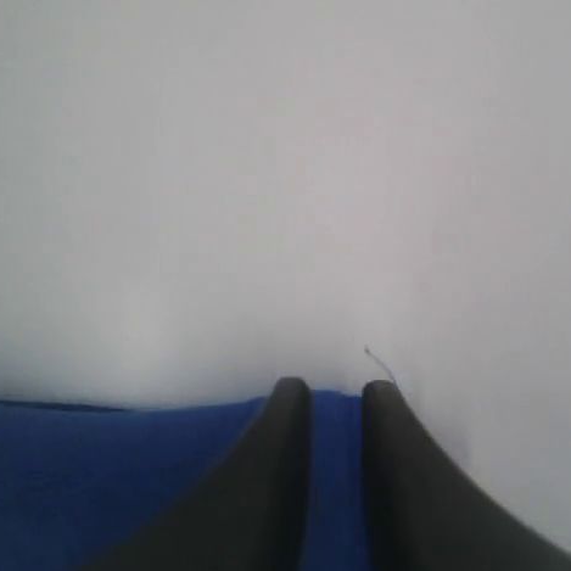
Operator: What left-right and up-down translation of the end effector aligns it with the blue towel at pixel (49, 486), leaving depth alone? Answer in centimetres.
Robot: left 7.5, then down 3.9
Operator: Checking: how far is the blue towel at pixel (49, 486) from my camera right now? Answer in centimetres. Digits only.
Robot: 16.1
